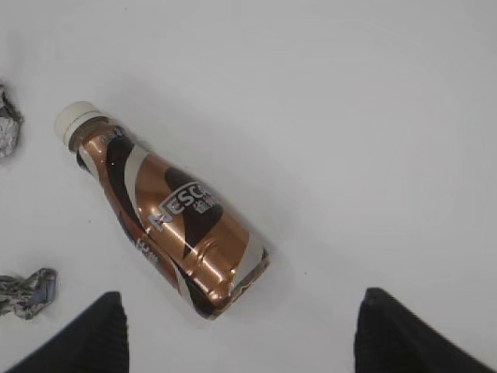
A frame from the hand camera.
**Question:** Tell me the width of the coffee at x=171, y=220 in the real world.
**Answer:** 5.1cm

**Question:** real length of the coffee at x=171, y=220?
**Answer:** 16.4cm

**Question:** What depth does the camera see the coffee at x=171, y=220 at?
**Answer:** 26.7cm

